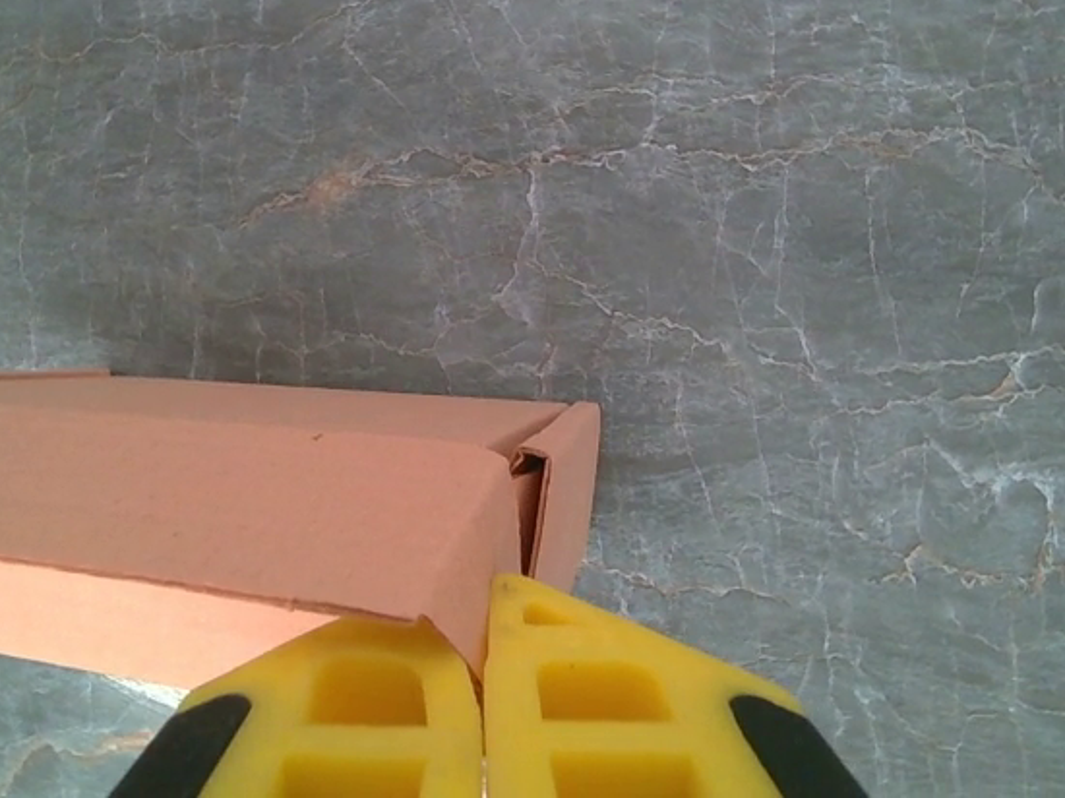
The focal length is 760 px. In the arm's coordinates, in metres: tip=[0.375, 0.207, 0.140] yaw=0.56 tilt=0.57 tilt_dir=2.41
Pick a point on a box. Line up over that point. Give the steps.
Box: pixel (142, 527)
Going straight down, the gripper lands at: (567, 492)
Offset right in the image ≈ -0.049 m
Offset up in the image ≈ 0.009 m, after correcting for the viewing angle (in raw pixels, the point is below the landing spot)
Image right, in the arm's axes = (cos(yaw), sin(yaw)) = (cos(0.56), sin(0.56)) = (0.847, 0.531)
Image up, in the arm's axes = (-sin(yaw), cos(yaw)) = (-0.531, 0.847)
Move = offset right × image right + offset up × image up = -0.049 × (0.847, 0.531) + 0.009 × (-0.531, 0.847) = (-0.046, -0.018) m
New position = tip + move = (0.375, 0.207) + (-0.046, -0.018) = (0.329, 0.189) m
Distance to move = √((-0.046)² + (-0.018)²) = 0.049 m
Lined up before moving (within 0.02 m)? 0.049 ≥ 0.02, so no
